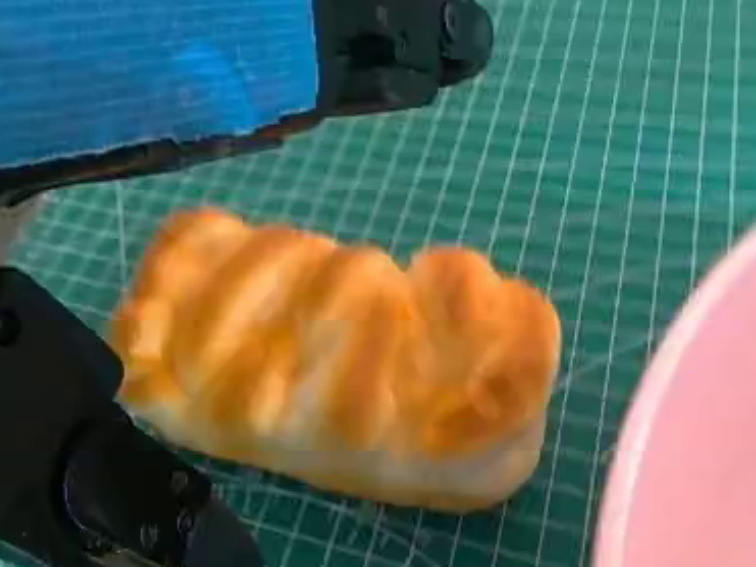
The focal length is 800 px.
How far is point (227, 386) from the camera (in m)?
0.188
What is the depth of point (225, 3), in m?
0.077
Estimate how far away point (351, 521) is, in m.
0.198
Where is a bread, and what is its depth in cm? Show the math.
Position in the image: (280, 347)
Edges: (110, 326), (549, 394)
Size in pixels = sqrt((549 - 110)^2 + (394 - 326)^2) = 444 px
Real size: about 10.7 cm
Distance from the camera = focal length * real size / size in pixels = 800 * 10.7 / 444 = 19.3 cm
